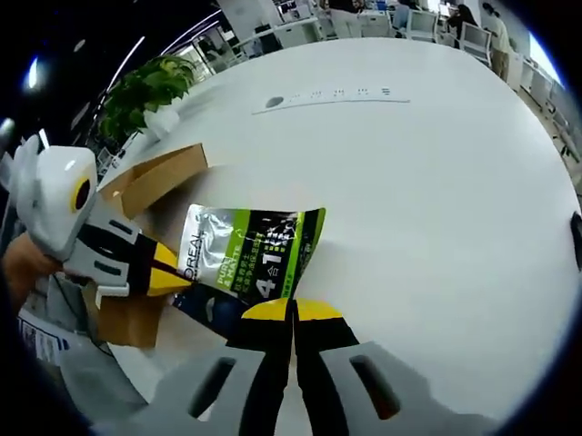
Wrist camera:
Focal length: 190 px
<question>Roughly how far is the pouch at <250, 254> from the inset socket strip at <327, 98> in the actual scene? Tell me briefly.</question>
<answer>Looks like 283 millimeters.</answer>
<question>ok so the inset socket strip at <327, 98> and the large white table at <409, 163>, which one is further away from the camera in this shot
Answer in a sentence.</question>
<answer>The more distant is the inset socket strip.</answer>
<question>Report the depth value at point <223, 64>. Tell me briefly.</question>
<answer>Looks like 3439 millimeters.</answer>
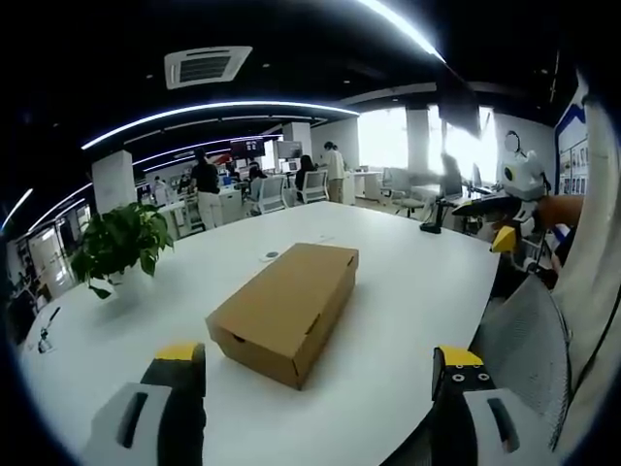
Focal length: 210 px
<question>Roughly how far is point <362, 394> from the closed brown cardboard shoe box at <283, 308> in the actual scene? Tell me briefly.</question>
<answer>Looks like 170 millimeters.</answer>
<question>ok so the closed brown cardboard shoe box at <283, 308> and point <377, 331>, which one is further away from the camera in this shot
Answer in a sentence.</question>
<answer>The more distant is point <377, 331>.</answer>
<question>Report the depth value at the white table at <408, 291>. Tell me briefly.</question>
<answer>Looks like 437 millimeters.</answer>
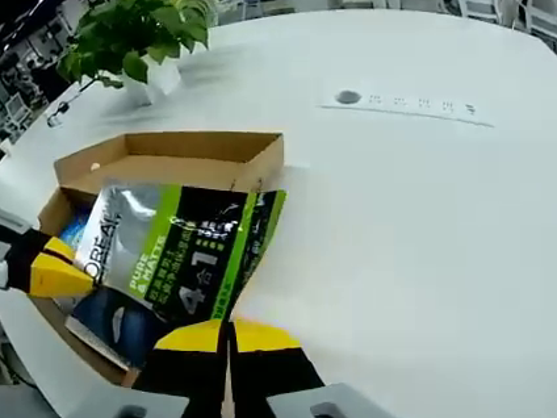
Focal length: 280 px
<question>Roughly how far is the white table at <436, 230> from the potted plant at <134, 32> in the actual scene? Tell me briefly.</question>
<answer>Looks like 616 millimeters.</answer>
<question>ok so the potted plant at <134, 32> and point <46, 168>, which one is further away from the camera in this shot
Answer in a sentence.</question>
<answer>The more distant is point <46, 168>.</answer>
<question>Report the depth value at the white table at <436, 230>. Tell me briefly.</question>
<answer>Looks like 258 millimeters.</answer>
